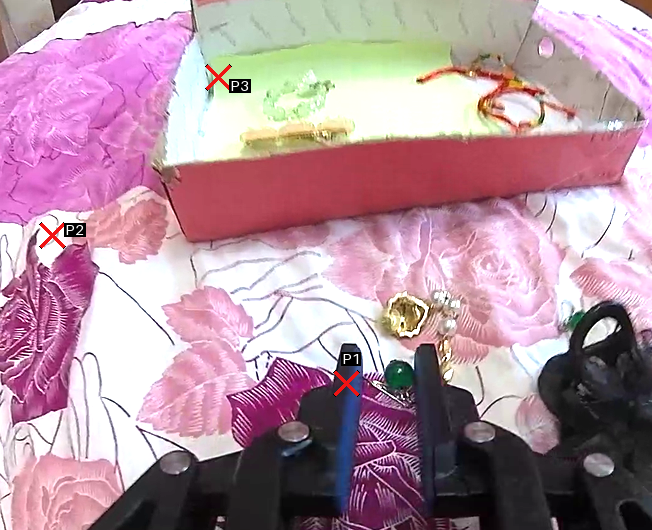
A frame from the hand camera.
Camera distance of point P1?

97 millimeters

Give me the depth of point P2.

174 millimeters

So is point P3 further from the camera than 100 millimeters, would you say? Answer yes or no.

yes

